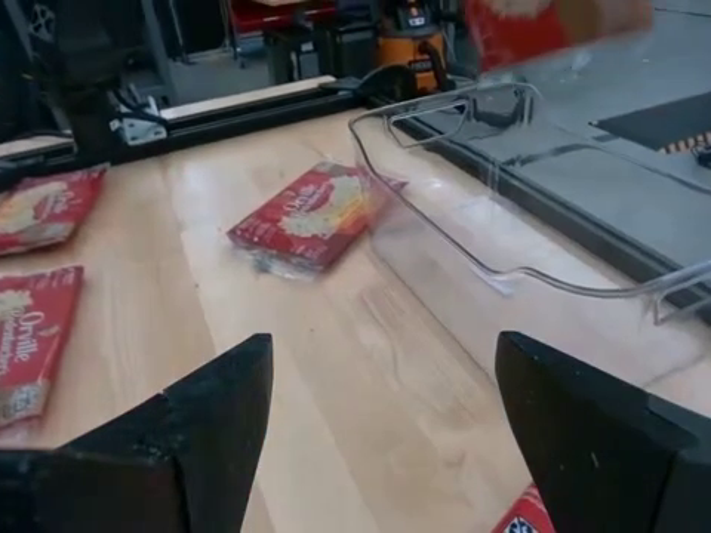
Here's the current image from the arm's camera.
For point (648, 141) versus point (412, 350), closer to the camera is point (412, 350).
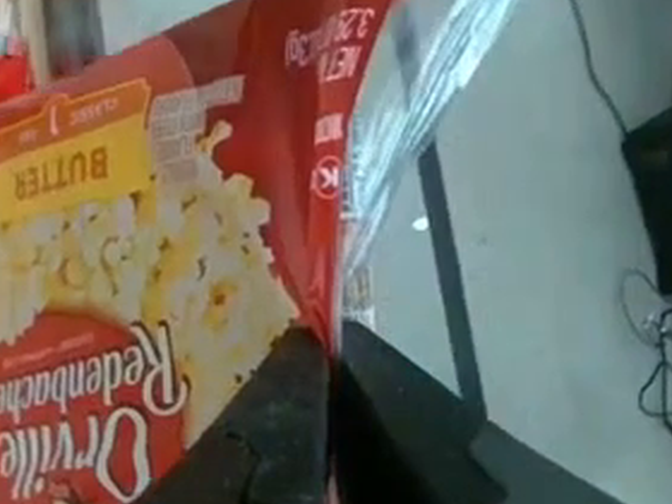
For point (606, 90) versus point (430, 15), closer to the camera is point (430, 15).
